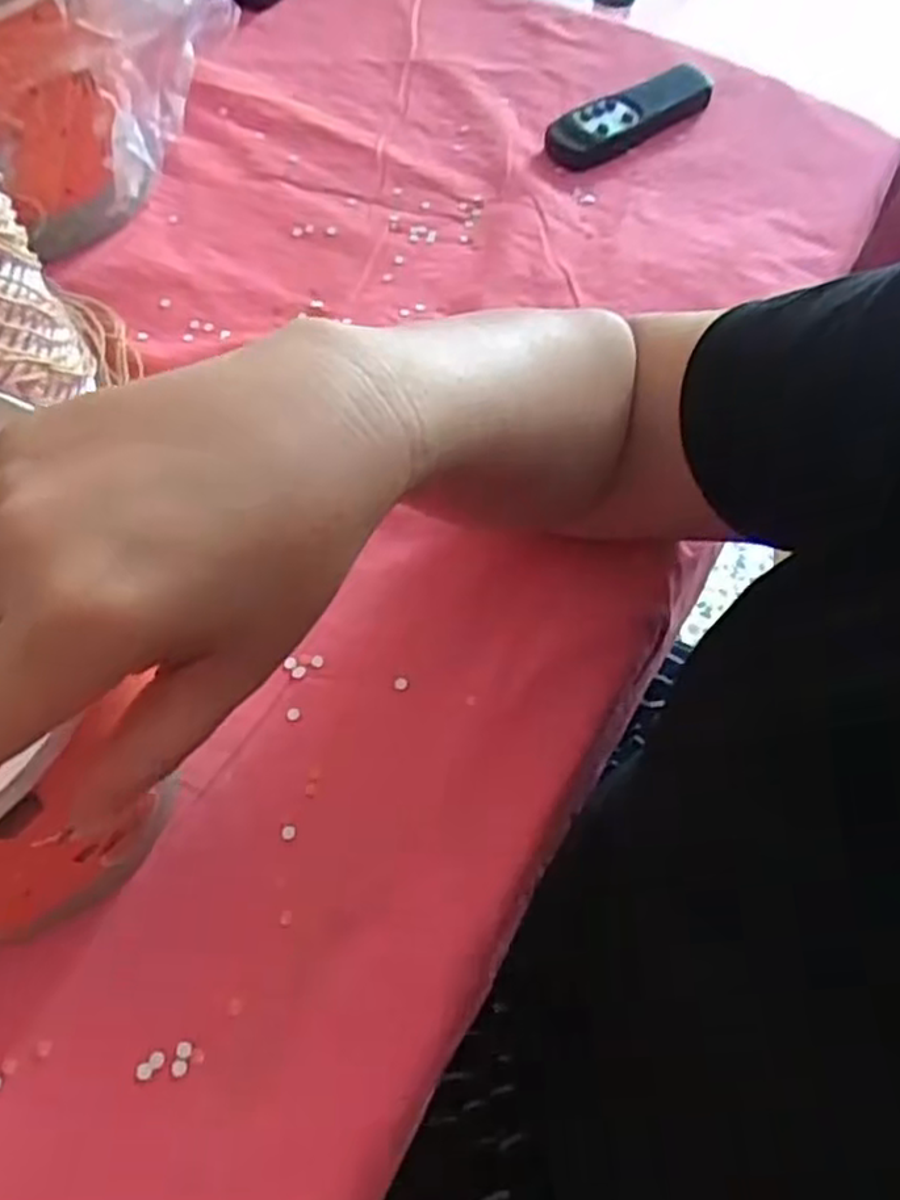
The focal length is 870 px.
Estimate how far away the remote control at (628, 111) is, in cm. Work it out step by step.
Edge pixels: (547, 156), (710, 79)
True size across the view ≈ 10.9 cm
Size in pixels = √((710 − 547)² + (156 − 79)²) = 180 px
Depth = focal length × true size / size in pixels = 870 × 10.9 / 180 = 52.7 cm
